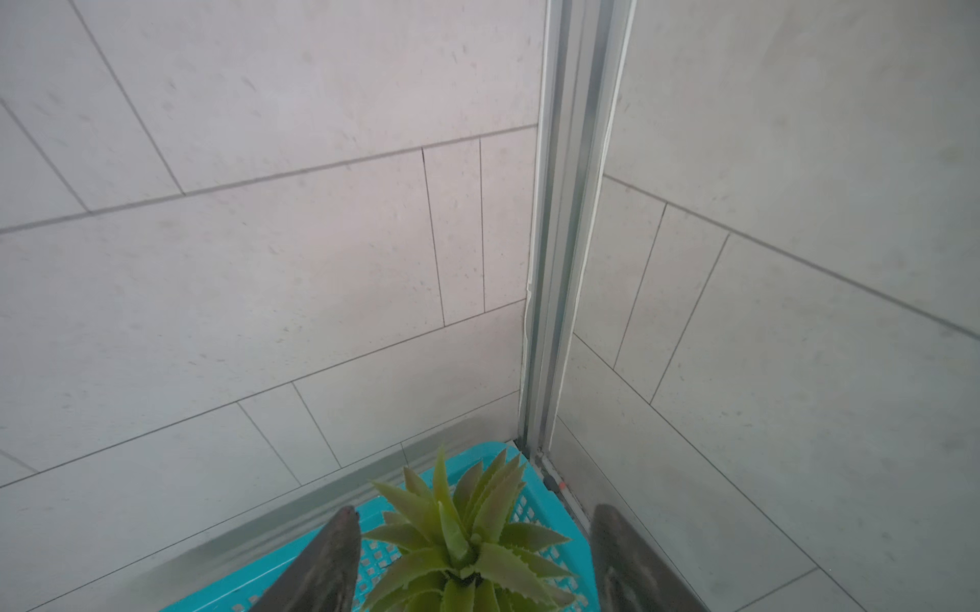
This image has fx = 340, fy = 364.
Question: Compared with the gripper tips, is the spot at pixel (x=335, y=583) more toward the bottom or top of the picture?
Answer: Bottom

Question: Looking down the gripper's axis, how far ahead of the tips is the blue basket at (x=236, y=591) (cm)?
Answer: 8.2 centimetres

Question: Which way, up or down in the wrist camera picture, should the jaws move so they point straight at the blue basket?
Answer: Down

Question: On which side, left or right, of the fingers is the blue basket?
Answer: Left

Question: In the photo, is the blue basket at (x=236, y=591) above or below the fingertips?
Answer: Below

